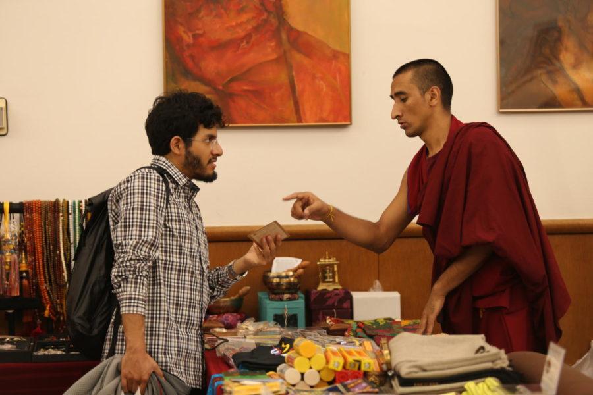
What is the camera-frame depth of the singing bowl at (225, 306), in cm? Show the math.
Edge pixels: (208, 306), (243, 303)
Physical size across the view: about 17.3 cm
Size in the image = sqrt((243 - 208)^2 + (306 - 303)^2) = 35 px
Focal length: about 700 px
Distance = focal length * physical size / size in the image = 700 * 17.3 / 35 = 346.0 cm
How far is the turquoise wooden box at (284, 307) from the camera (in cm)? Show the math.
Edge pixels: (258, 310), (305, 310)
Physical size across the view: about 23.4 cm
Size in the image = 305 - 258 = 47 px
Distance = focal length * physical size / size in the image = 700 * 23.4 / 47 = 348.5 cm
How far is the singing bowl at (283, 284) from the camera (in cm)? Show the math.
Edge pixels: (263, 282), (300, 282)
Physical size across the view: about 18.3 cm
Size in the image = 300 - 263 = 37 px
Distance = focal length * physical size / size in the image = 700 * 18.3 / 37 = 346.2 cm
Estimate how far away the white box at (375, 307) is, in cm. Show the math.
Edge pixels: (352, 306), (401, 305)
Physical size across the view: about 24.7 cm
Size in the image = sqrt((401 - 352)^2 + (306 - 305)^2) = 49 px
Distance = focal length * physical size / size in the image = 700 * 24.7 / 49 = 352.9 cm
